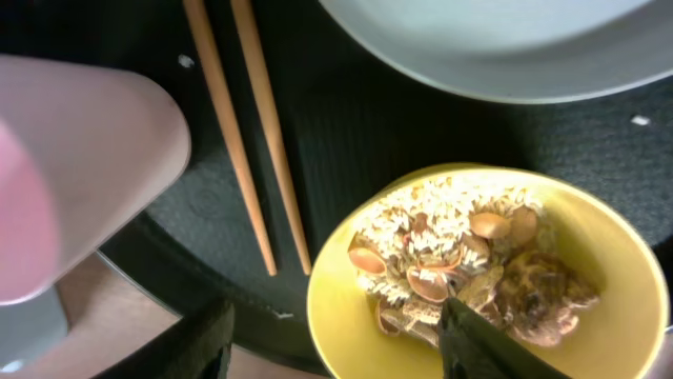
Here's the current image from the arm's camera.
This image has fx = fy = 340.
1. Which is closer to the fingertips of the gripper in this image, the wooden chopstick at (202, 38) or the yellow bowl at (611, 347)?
yellow bowl
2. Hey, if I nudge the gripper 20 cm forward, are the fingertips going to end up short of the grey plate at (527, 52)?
no
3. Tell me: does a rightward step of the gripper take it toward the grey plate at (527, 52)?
yes
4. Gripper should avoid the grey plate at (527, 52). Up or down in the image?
down
